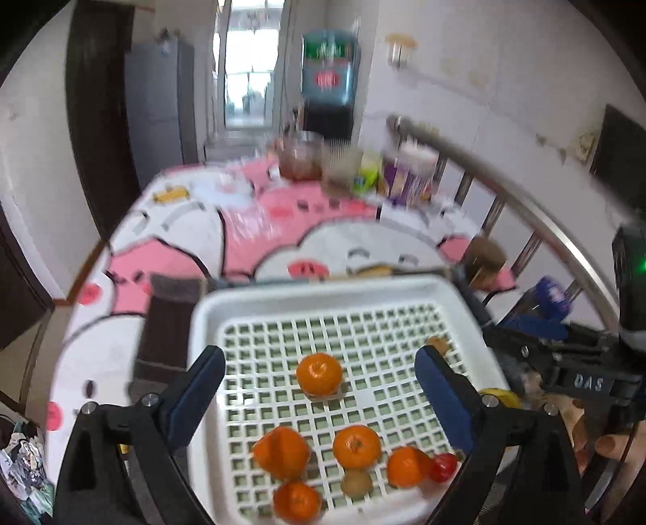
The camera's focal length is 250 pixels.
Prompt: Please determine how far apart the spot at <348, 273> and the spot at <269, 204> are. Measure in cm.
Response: About 22.0 cm.

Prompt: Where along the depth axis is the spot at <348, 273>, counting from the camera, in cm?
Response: Somewhere near 35.3 cm.

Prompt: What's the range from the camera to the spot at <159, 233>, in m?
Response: It's roughly 0.376 m from the lens.

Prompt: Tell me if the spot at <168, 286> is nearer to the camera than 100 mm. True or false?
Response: False.

